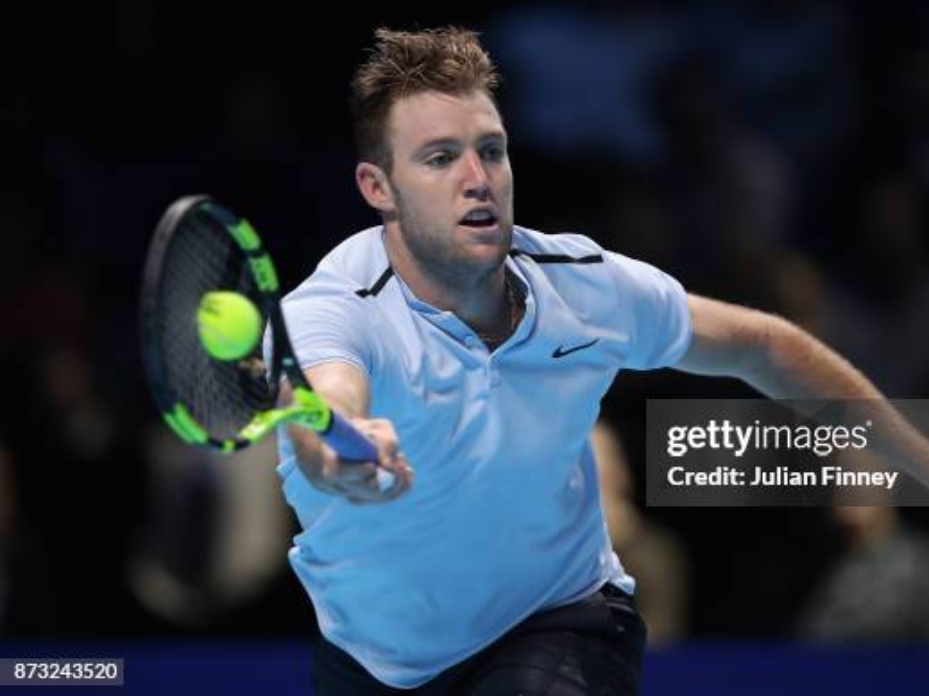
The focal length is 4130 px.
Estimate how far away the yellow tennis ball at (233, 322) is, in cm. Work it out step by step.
Edge pixels: (228, 290), (228, 362)
Physical size ≈ 14.0 cm
Size in pixels = 362 − 290 = 72 px
Depth = focal length × physical size / size in pixels = 4130 × 14.0 / 72 = 803.1 cm
